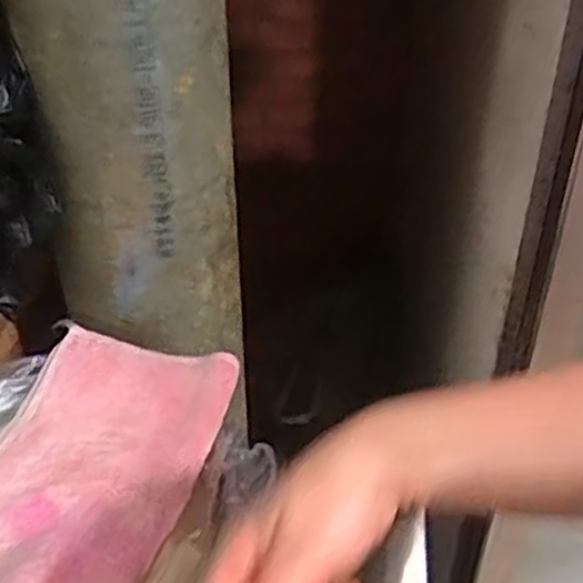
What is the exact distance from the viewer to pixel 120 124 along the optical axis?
58.3 centimetres

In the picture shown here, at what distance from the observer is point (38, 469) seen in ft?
1.812

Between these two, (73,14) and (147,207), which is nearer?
(73,14)

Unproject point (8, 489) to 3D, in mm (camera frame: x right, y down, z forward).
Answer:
(-187, 130, 540)

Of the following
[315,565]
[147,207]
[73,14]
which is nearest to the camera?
[315,565]

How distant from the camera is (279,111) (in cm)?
108.7

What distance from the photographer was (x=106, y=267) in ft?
2.186

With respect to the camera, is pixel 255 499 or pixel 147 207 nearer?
pixel 255 499

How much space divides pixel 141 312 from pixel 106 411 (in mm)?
124

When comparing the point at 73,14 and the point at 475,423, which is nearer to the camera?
the point at 475,423

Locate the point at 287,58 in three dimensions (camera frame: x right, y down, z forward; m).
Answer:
(-0.006, -0.303, 1.039)

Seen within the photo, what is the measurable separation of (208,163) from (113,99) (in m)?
0.105

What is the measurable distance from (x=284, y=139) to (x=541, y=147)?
0.579m

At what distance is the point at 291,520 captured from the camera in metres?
0.341

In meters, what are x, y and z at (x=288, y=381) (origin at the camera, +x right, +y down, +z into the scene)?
(-0.004, 0.117, 1.060)

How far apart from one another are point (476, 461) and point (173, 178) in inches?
14.33

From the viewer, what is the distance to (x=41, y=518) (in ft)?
1.684

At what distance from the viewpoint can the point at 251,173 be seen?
113.5cm

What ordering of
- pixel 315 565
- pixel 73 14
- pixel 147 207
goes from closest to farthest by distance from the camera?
1. pixel 315 565
2. pixel 73 14
3. pixel 147 207

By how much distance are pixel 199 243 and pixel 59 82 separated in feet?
0.591

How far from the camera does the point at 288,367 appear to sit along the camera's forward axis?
1061mm

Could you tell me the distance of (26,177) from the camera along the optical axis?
62.2 centimetres

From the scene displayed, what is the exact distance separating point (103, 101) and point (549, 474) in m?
0.393
